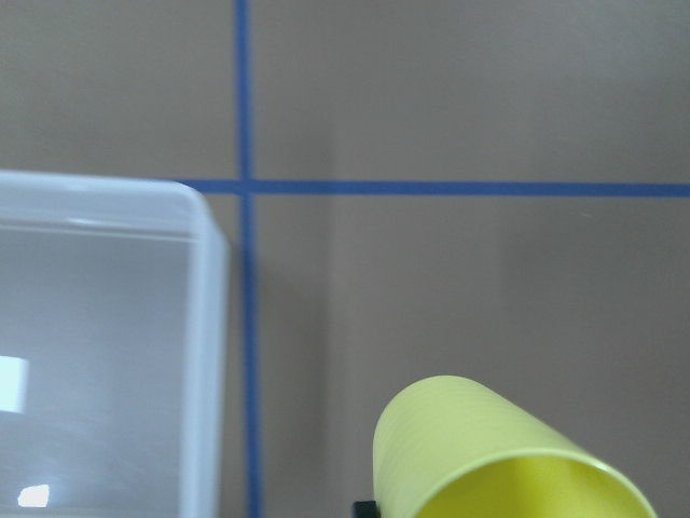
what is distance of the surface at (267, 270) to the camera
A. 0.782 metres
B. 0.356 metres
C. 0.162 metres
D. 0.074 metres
B
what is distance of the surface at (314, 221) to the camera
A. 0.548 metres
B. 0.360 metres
B
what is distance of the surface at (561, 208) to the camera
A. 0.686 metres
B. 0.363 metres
B
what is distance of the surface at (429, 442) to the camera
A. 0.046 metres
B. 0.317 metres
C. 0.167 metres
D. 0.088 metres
C
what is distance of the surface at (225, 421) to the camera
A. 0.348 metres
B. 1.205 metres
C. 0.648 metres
A
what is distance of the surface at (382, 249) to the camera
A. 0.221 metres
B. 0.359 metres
B
